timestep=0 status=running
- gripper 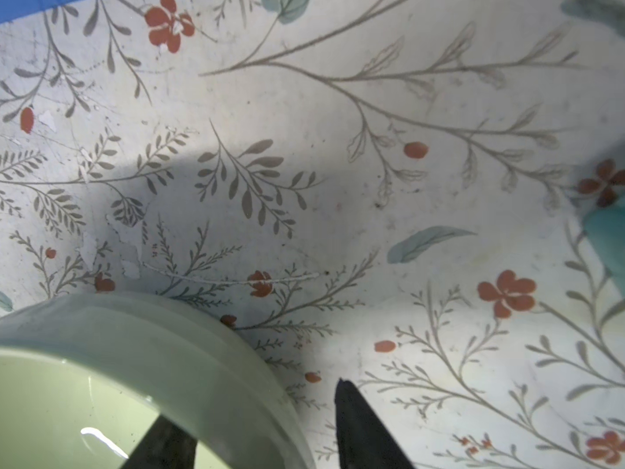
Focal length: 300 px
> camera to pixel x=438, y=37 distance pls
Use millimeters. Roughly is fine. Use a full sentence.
The image puts pixel x=438, y=37 at a depth of 105 mm.
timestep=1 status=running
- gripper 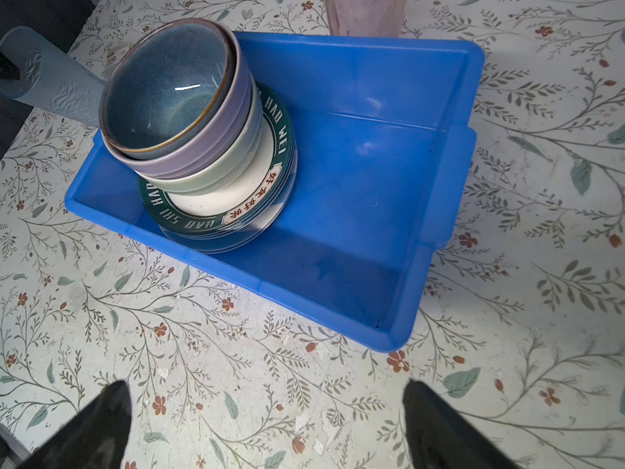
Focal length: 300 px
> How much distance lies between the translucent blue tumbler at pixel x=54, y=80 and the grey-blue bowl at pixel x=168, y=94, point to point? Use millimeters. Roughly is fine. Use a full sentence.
A straight line from the translucent blue tumbler at pixel x=54, y=80 to the grey-blue bowl at pixel x=168, y=94 would be 184 mm long.
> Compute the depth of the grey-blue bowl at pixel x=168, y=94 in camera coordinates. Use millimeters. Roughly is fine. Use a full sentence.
The grey-blue bowl at pixel x=168, y=94 appears at a camera distance of 313 mm.
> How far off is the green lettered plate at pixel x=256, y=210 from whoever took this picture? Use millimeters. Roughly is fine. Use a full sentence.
The image puts the green lettered plate at pixel x=256, y=210 at a depth of 300 mm.
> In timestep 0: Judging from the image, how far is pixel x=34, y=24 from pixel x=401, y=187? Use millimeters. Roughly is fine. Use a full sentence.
The segment joining pixel x=34, y=24 and pixel x=401, y=187 has a length of 162 mm.
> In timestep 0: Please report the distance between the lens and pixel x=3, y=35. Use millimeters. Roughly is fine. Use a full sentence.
Pixel x=3, y=35 appears at a camera distance of 106 mm.
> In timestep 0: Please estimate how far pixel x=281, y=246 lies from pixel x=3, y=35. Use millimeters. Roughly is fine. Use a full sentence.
From pixel x=281, y=246 to pixel x=3, y=35 it is 146 mm.
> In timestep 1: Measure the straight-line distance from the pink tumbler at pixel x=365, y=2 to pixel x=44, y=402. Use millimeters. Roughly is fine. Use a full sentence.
The real-world distance between the pink tumbler at pixel x=365, y=2 and pixel x=44, y=402 is approximately 539 mm.
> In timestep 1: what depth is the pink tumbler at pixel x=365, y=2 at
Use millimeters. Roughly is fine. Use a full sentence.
The distance from the camera to the pink tumbler at pixel x=365, y=2 is 265 mm.
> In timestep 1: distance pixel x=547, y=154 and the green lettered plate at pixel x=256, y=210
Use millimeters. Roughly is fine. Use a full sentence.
Pixel x=547, y=154 and the green lettered plate at pixel x=256, y=210 sit about 289 mm from each other.
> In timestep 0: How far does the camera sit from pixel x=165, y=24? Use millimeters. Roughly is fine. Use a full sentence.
Pixel x=165, y=24 appears at a camera distance of 105 mm.
